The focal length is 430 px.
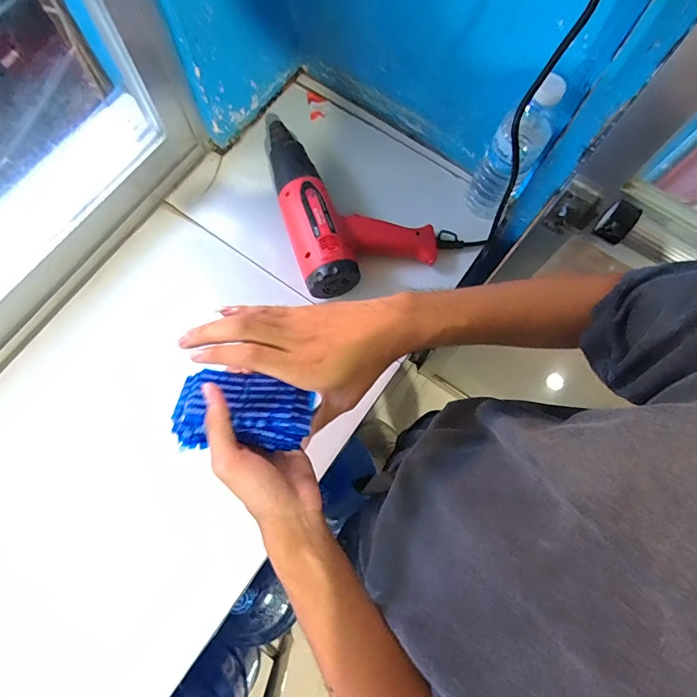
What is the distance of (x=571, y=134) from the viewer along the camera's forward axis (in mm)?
477

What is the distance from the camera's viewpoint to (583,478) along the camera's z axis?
0.768ft

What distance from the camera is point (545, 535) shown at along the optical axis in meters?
0.25

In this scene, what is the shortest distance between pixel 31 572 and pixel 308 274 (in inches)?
19.20

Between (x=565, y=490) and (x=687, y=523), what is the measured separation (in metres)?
0.06

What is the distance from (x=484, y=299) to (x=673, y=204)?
27.9 cm

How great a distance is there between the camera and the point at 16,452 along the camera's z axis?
543mm

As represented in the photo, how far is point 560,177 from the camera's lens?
1.773ft

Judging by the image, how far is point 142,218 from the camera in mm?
613

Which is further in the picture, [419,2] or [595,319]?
[419,2]

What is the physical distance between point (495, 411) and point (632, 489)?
198 mm

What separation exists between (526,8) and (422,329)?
365mm

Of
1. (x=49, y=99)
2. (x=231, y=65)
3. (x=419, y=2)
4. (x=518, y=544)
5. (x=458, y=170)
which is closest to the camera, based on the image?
(x=518, y=544)

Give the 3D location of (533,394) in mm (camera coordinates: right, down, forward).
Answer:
(564, 140, 1309)

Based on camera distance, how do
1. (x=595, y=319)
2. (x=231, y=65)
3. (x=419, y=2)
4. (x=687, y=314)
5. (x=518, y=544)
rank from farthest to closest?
(x=231, y=65) > (x=419, y=2) > (x=595, y=319) > (x=687, y=314) > (x=518, y=544)

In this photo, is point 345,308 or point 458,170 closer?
point 345,308

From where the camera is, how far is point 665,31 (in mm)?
362

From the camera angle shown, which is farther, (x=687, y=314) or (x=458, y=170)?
(x=458, y=170)

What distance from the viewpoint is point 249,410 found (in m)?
0.33

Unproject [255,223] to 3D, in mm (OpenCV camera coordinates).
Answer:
(-135, -181, 624)

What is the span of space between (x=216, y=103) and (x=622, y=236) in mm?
528

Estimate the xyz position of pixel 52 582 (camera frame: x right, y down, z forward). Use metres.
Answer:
(-0.356, 0.283, 0.512)

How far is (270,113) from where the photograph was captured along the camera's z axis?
668 millimetres
